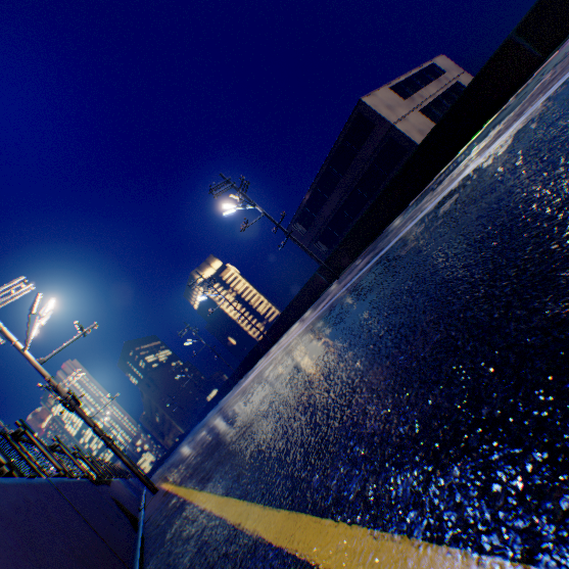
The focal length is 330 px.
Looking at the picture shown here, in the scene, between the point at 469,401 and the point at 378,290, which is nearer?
the point at 469,401

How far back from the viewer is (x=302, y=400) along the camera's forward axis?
9.52ft

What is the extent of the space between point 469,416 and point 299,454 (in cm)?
123

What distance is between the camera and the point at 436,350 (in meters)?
1.43

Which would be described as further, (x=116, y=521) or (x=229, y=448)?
(x=116, y=521)

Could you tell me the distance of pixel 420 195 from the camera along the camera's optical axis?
40.1 ft

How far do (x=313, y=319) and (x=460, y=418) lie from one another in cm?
951

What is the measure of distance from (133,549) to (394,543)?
511 cm

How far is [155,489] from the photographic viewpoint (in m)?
11.0

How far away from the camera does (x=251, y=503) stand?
2.00 m

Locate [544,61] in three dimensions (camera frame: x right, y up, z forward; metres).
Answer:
(7.59, 6.50, 9.31)

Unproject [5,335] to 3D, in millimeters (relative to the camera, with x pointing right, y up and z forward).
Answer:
(-9815, -1773, 11517)

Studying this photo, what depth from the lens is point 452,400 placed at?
3.52 ft

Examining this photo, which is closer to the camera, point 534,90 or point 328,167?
point 534,90

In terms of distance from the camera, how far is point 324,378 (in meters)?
2.85

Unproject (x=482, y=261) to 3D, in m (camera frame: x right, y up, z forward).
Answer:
(1.07, 0.13, 1.77)

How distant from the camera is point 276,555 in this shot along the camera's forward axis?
129cm

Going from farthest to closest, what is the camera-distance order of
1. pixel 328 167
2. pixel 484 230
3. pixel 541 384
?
pixel 328 167 → pixel 484 230 → pixel 541 384

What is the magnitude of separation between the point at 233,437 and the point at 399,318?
3759 mm

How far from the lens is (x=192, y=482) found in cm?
508

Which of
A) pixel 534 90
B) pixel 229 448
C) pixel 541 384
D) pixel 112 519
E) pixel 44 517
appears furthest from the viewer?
pixel 534 90

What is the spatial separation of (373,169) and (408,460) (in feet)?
91.1

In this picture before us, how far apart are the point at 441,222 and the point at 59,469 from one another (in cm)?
648
